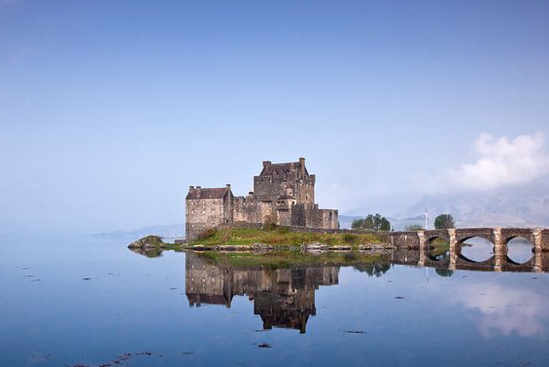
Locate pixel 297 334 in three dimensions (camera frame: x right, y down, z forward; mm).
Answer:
(1072, 7124, 21708)

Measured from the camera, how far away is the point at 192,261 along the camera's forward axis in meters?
61.7

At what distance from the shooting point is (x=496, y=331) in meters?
22.7

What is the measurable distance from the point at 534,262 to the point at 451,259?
10.5 meters

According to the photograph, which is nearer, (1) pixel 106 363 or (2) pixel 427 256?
(1) pixel 106 363

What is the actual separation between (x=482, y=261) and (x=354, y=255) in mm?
18124

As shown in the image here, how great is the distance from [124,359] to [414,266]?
45.4 m

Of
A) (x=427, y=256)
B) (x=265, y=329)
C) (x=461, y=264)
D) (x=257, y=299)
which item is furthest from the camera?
(x=427, y=256)

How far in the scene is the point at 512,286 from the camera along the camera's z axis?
38.9 m

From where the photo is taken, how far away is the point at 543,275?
47.7 meters

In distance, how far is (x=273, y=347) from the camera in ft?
63.6

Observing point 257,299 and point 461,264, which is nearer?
point 257,299

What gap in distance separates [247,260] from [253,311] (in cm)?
3315

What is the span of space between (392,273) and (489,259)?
33.2 metres

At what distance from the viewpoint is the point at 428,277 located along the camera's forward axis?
45158 mm

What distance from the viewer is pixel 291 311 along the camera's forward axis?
26.7 m

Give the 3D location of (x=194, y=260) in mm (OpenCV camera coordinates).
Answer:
(-11027, 10706, 63110)

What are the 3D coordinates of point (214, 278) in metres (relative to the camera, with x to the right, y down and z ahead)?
(-5.53, 8.78, 41.87)

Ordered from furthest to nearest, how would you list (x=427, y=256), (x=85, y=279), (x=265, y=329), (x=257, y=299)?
(x=427, y=256) > (x=85, y=279) > (x=257, y=299) > (x=265, y=329)

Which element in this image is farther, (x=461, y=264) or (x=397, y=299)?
(x=461, y=264)

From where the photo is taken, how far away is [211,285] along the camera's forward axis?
3785cm

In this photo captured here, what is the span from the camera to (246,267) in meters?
51.2

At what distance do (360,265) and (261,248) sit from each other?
88.9ft
